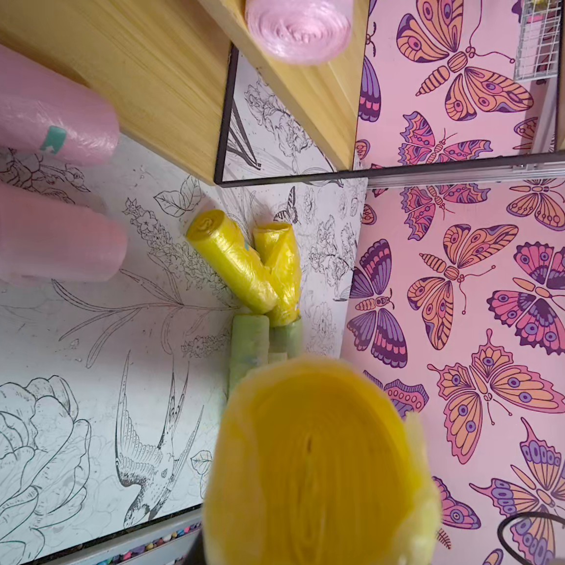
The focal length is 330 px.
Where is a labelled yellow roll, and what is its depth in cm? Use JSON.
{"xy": [273, 238], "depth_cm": 45.6}
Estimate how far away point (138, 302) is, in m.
0.321
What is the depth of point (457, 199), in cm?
87.6
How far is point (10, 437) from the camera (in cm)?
23.7
